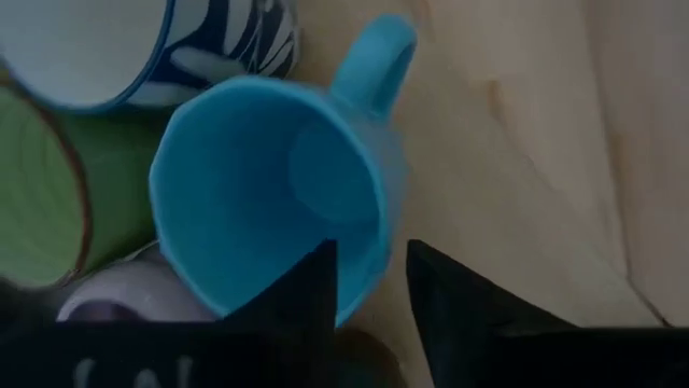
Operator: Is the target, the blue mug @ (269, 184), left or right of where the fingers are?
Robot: left
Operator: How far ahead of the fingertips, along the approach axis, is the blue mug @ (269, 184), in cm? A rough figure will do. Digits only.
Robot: 6
